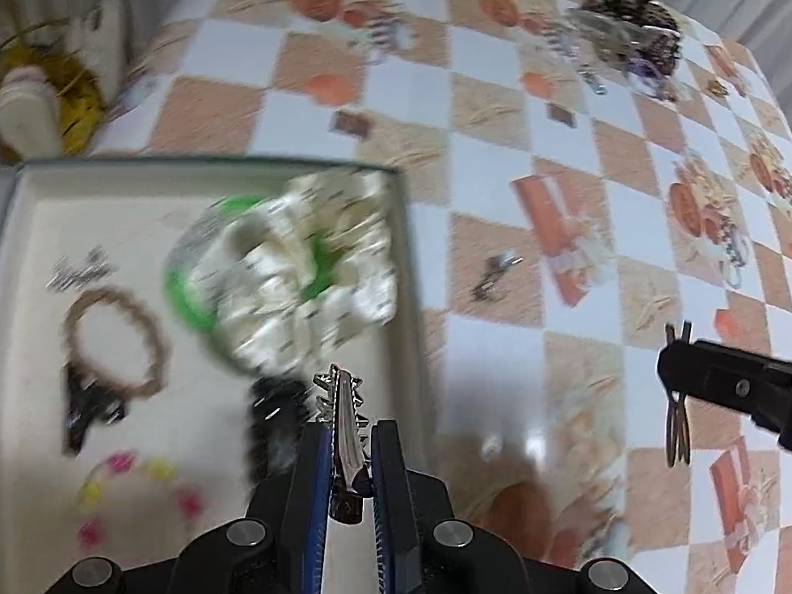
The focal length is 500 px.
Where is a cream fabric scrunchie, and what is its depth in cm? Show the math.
Position in the image: (301, 273)
Edges: (291, 181), (313, 363)
Span in pixels = sqrt((313 - 291)^2 + (363 - 181)^2) = 183 px
Real span: about 8.4 cm
Distance from the camera = focal length * real span / span in pixels = 500 * 8.4 / 183 = 23.0 cm
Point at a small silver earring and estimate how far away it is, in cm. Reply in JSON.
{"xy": [494, 273], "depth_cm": 28.6}
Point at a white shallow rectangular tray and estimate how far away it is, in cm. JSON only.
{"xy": [7, 273], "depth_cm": 21.0}
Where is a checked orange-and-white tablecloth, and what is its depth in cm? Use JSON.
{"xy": [507, 134], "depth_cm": 33.1}
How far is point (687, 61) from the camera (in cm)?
45.4
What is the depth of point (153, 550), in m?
0.194
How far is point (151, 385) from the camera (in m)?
0.220
